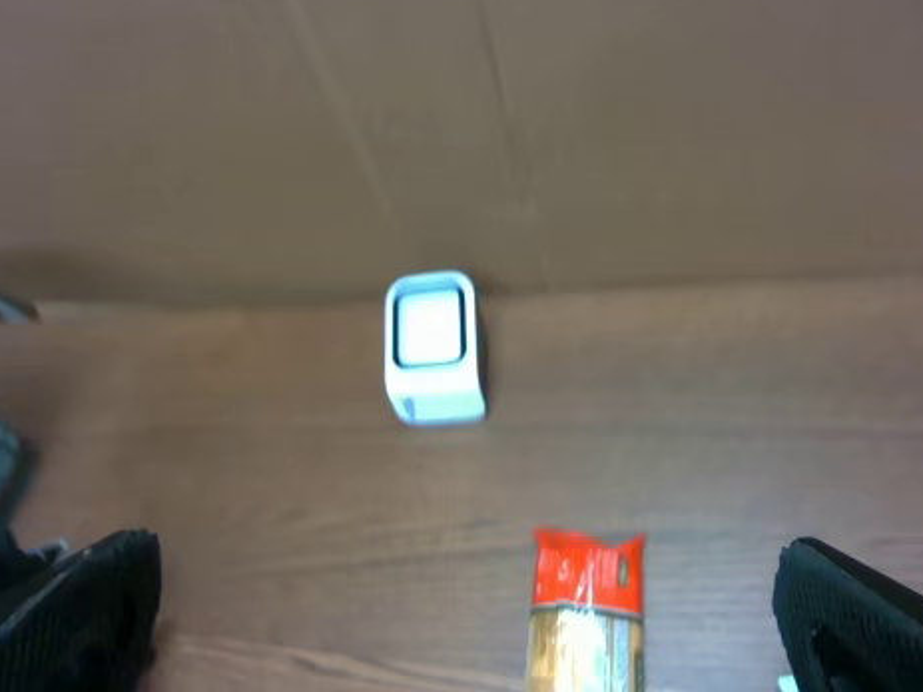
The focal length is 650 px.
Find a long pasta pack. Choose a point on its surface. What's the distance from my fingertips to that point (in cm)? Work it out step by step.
Where the fingertips would meet: pixel (467, 568), depth: about 9.5 cm
Long pasta pack: pixel (587, 591), depth: about 47.3 cm
Ahead = object depth - fingertip depth = 47.3 - 9.5 = 37.8 cm
Right of the fingertips: about 8.7 cm
Down from the fingertips: about 15.6 cm
Distance = sqrt(ahead^2 + right^2 + down^2) = sqrt(37.8^2 + 8.7^2 + 15.6^2) = 41.8 cm
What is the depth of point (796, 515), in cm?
50.4
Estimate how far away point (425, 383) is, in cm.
59.8
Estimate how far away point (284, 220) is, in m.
0.691
